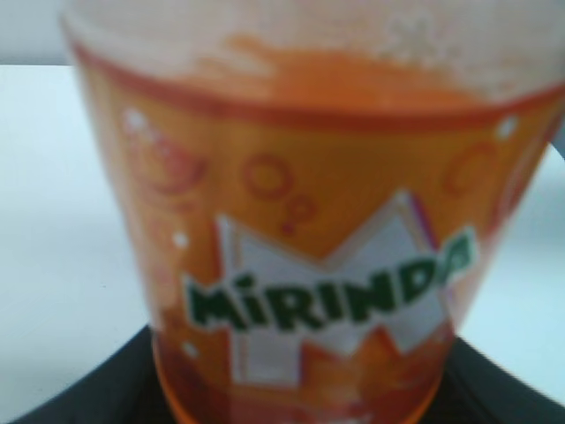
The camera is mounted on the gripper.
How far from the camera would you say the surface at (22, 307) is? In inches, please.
Roughly 8.2 inches
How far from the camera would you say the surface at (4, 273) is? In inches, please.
Roughly 8.6 inches
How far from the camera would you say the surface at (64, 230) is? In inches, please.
Roughly 9.5 inches
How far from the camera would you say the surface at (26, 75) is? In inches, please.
Roughly 12.4 inches
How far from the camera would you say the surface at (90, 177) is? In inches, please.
Roughly 10.5 inches
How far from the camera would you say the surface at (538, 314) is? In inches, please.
Roughly 8.8 inches
